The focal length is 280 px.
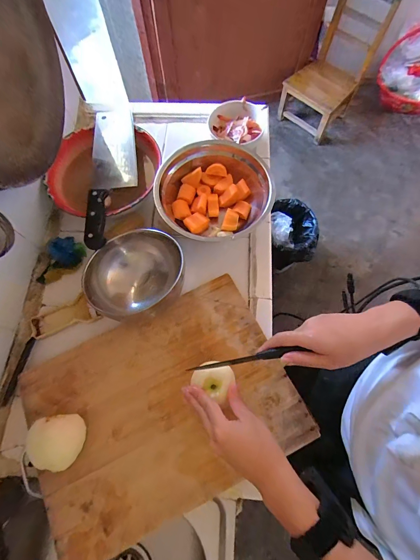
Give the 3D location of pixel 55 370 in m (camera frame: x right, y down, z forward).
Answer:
(-0.248, 0.145, 0.452)

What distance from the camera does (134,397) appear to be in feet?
1.40

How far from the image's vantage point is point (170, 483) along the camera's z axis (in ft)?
1.27

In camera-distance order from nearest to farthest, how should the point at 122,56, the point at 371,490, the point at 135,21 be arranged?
the point at 371,490, the point at 135,21, the point at 122,56

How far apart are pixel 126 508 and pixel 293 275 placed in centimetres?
110.1

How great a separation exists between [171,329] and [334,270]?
107.2 centimetres

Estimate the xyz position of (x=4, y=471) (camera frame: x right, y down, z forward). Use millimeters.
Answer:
(-306, 285, 420)

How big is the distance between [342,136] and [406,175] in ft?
1.37

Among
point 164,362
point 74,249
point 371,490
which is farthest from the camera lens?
point 74,249

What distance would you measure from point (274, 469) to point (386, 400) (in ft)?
0.53

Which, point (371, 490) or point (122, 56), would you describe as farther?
point (122, 56)

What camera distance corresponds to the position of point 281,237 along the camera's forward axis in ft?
3.57

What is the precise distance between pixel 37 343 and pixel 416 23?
2023 millimetres

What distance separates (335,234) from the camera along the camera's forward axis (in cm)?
138.0

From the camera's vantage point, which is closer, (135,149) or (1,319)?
(1,319)

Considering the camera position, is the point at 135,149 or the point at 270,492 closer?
the point at 270,492

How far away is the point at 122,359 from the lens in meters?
0.45

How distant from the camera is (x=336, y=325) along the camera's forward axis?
1.058 feet

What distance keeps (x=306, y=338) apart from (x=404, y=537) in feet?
0.74

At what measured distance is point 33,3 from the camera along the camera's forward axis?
0.39m

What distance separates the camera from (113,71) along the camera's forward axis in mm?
2060

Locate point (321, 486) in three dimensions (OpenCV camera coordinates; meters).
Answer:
(0.128, 0.237, 0.324)

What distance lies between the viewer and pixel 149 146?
1.829 ft
